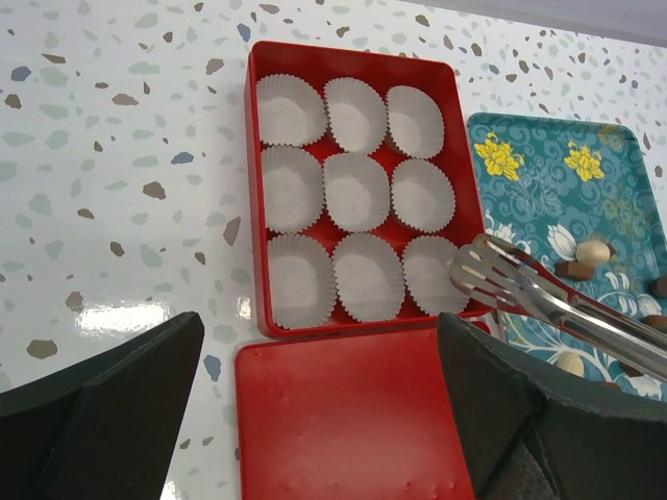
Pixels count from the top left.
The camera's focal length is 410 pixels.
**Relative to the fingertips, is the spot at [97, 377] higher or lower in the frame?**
lower

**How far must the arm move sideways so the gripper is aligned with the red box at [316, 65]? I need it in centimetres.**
1.2 to the left

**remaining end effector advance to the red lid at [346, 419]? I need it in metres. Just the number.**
0.046

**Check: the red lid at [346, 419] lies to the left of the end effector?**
no

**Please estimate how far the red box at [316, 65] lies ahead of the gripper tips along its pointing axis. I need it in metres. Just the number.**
0.305

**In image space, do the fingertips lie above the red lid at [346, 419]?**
yes

